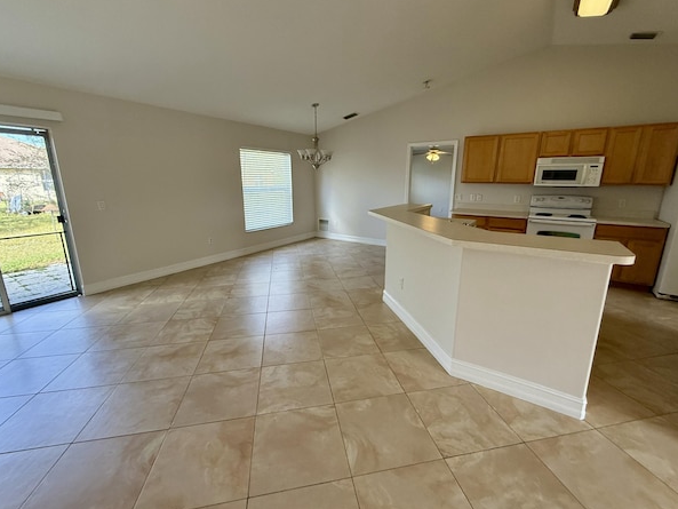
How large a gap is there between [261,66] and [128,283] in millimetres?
3525

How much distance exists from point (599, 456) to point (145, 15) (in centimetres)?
443

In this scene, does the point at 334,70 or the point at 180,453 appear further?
the point at 334,70

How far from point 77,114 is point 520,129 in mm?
6254

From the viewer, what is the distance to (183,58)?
3.02 meters

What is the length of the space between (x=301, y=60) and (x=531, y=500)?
4.29m

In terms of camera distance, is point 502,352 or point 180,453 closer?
point 180,453

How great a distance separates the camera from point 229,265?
200 inches

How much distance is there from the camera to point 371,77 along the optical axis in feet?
13.6

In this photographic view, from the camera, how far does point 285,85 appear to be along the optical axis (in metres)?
3.96

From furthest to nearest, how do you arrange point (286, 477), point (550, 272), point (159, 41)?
point (159, 41)
point (550, 272)
point (286, 477)

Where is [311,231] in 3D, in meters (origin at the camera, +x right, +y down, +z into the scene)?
(-0.71, -0.60, 7.35)

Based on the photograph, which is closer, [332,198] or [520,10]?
[520,10]

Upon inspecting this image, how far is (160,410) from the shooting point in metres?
1.93

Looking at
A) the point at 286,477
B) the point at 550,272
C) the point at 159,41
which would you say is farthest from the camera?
the point at 159,41

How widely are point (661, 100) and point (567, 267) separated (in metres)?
4.08

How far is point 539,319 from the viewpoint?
1842 mm

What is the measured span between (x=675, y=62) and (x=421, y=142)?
3324 mm

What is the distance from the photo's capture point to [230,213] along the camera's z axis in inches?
213

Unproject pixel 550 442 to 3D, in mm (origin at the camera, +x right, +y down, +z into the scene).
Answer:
(1227, 1084, 1653)

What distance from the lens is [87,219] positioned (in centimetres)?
368

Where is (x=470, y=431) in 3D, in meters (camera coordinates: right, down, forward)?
(0.80, 1.07, 1.73)

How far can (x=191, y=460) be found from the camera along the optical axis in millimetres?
1585
